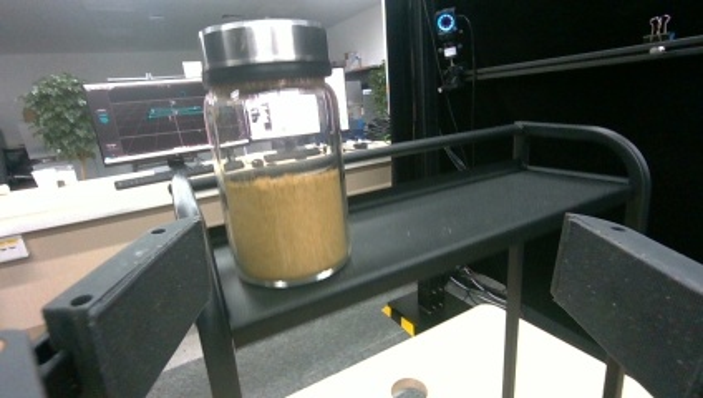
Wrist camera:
<question>Depth of the point at column 261, row 360 from the viewer (m)?</question>
<answer>1.358</answer>
<question>Is the point at column 73, row 92 nearer to the camera than the point at column 599, row 50, or the other way round?</question>
<answer>point at column 599, row 50</answer>
<question>How far is the point at column 45, row 226 from where the picture was taken (m)?</question>
<answer>1.115</answer>
<question>Is the point at column 486, row 75 nearer than 0.5 m to the camera or not? (Y/N)</question>
<answer>N</answer>
<question>How far does the point at column 105, row 184 sit from the point at column 73, row 92 (m)?</question>
<answer>2.460</answer>
<question>If I'm looking through this camera, how far away is the point at column 75, row 261 (m)?</question>
<answer>1.161</answer>
<question>What's the depth of the point at column 105, row 184 in this frame (m)?</question>
<answer>1.474</answer>
